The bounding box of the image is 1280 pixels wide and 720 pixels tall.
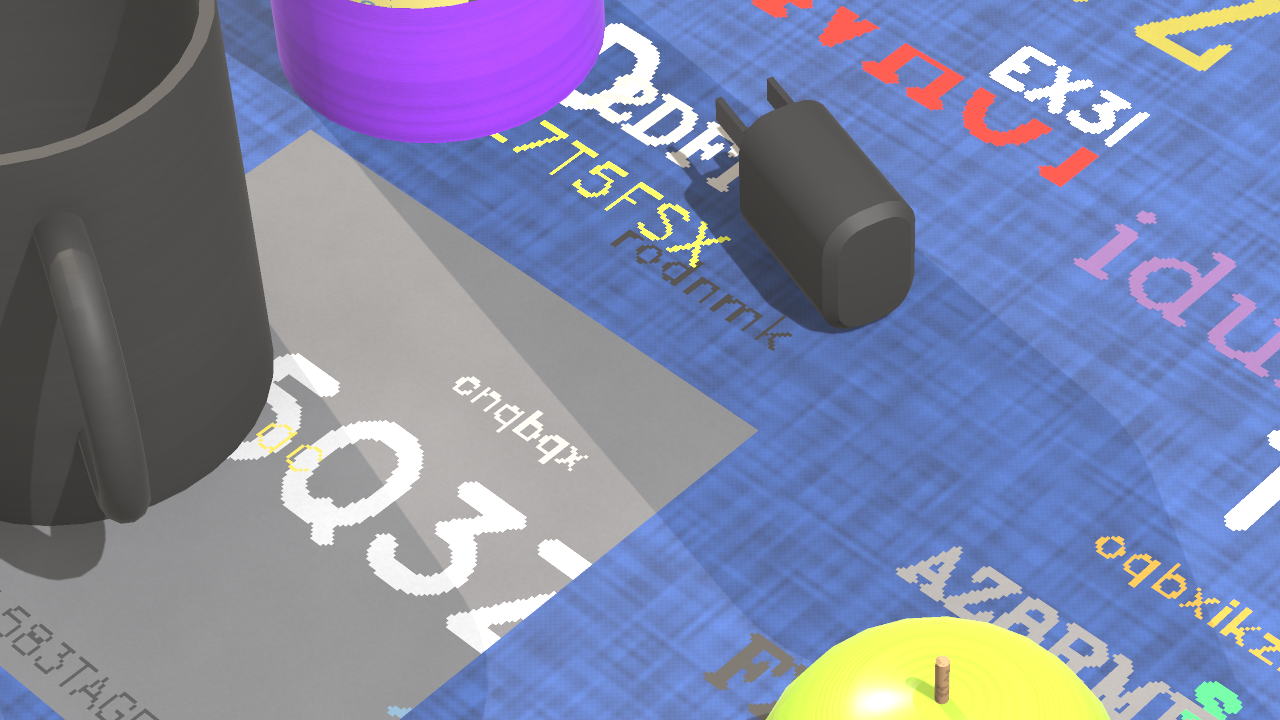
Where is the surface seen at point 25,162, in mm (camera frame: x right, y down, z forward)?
(-114, -37, 693)

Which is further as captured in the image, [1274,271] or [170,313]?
[1274,271]

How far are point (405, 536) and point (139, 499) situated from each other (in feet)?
0.217

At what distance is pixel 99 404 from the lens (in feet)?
2.275

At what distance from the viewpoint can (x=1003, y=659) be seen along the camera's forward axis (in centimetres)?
65.2

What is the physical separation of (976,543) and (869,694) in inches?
4.34

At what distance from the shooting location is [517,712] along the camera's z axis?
72.7cm

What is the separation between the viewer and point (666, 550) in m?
0.754

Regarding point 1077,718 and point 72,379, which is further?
point 72,379

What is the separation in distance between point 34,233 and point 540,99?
0.552 feet

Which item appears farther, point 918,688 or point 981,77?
point 981,77

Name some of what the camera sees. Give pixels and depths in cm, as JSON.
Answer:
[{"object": "charger", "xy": [823, 209], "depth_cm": 77.4}]

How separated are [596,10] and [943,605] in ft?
0.595

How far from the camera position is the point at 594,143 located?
838mm

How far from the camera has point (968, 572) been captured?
0.746m

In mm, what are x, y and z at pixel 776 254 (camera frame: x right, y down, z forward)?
(29, -23, 799)

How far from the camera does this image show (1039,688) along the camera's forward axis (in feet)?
2.129

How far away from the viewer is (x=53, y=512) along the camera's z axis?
76.2cm
